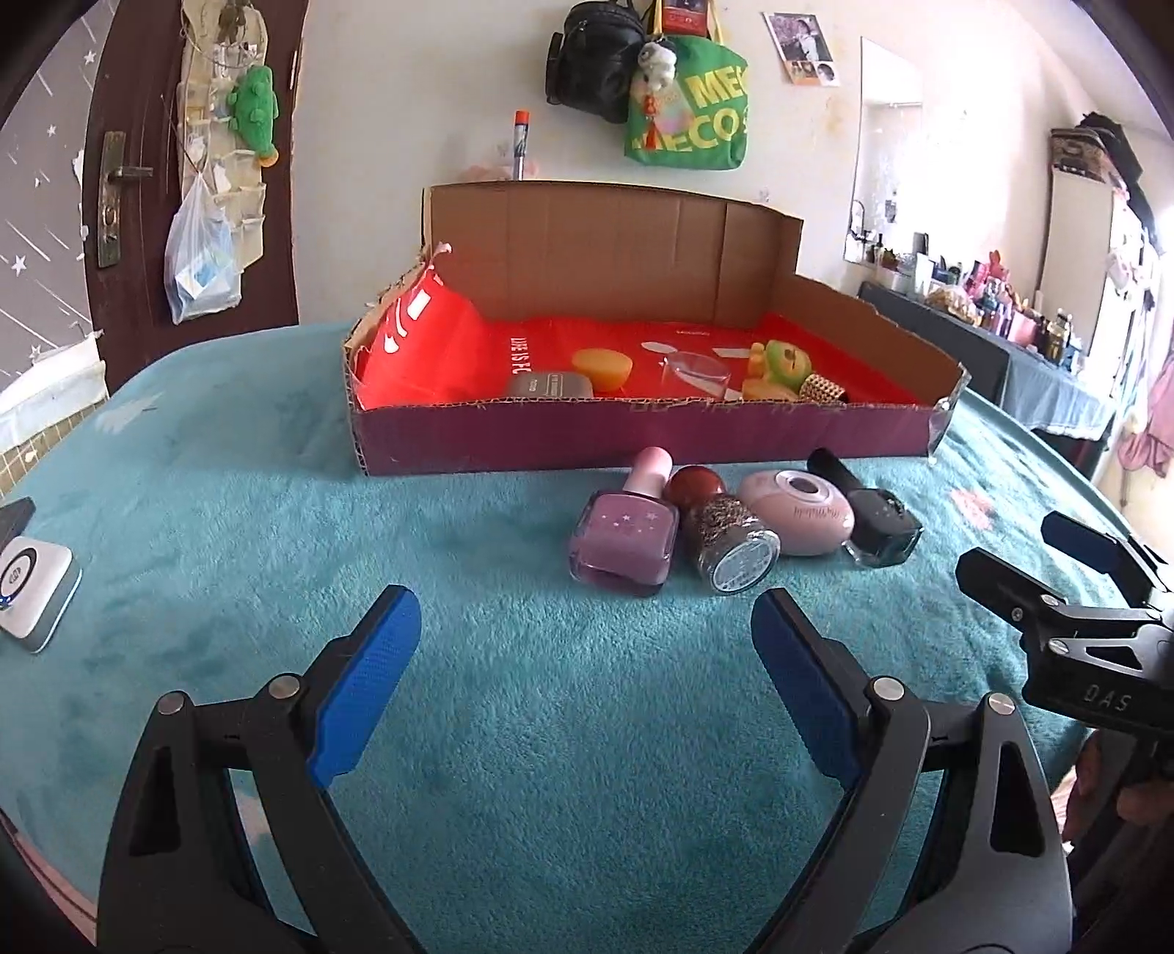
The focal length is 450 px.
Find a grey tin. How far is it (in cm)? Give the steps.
Pixel: (551, 385)
Edges: (508, 384), (591, 386)
Span in the image = √((591 - 508)² + (386 - 384)²) = 83 px
Real span ≈ 4.5 cm
Distance from the camera = focal length × real span / span in the image = 450 × 4.5 / 83 = 24.4 cm
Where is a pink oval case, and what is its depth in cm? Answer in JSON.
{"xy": [797, 511], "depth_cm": 16.0}
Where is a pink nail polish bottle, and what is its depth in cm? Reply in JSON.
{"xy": [626, 539], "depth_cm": 15.0}
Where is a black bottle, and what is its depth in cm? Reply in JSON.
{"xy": [872, 518], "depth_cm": 16.5}
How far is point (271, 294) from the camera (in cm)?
99.5
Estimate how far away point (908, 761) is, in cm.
4.5
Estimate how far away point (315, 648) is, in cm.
11.7
